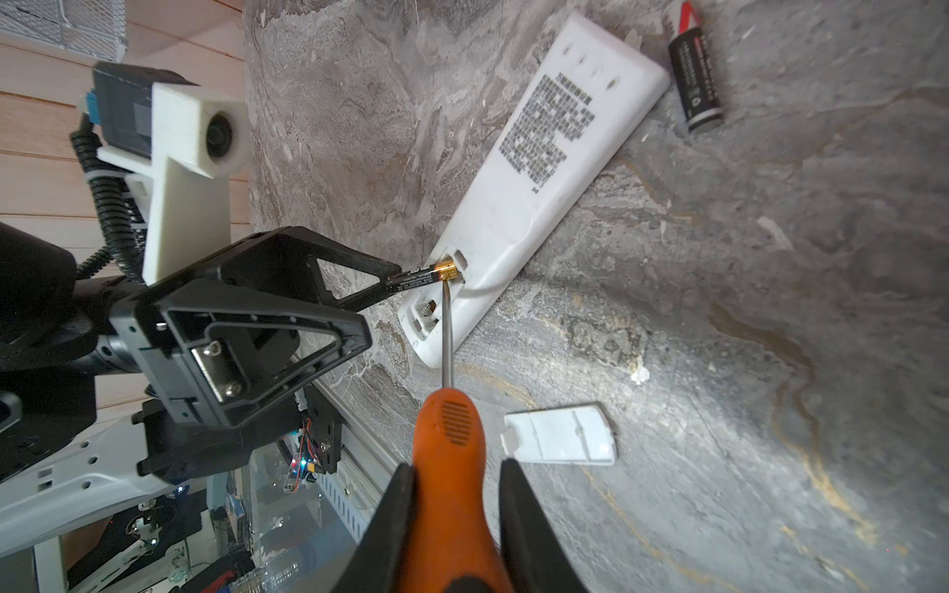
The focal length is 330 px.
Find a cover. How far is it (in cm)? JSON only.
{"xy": [560, 436], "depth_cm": 16.8}
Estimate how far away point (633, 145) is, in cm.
13.5
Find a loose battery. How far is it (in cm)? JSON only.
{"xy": [696, 84], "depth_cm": 11.4}
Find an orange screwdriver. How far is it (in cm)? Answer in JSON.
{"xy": [449, 436], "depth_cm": 9.6}
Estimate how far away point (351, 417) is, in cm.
34.2
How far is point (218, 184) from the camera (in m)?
0.171
